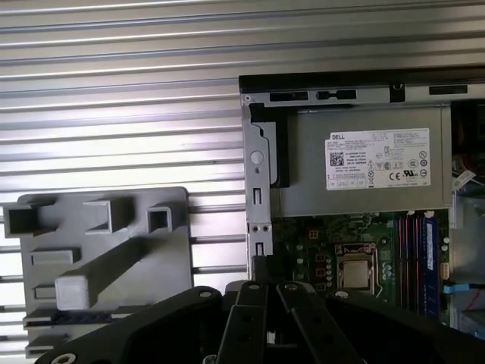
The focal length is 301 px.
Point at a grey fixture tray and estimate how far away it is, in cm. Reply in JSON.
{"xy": [151, 257], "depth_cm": 37.9}
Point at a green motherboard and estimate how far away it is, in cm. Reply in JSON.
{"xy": [318, 243], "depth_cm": 36.7}
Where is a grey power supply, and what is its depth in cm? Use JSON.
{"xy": [364, 167], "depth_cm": 22.1}
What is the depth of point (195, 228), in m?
0.38
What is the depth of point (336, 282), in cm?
36.6
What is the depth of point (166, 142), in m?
0.38
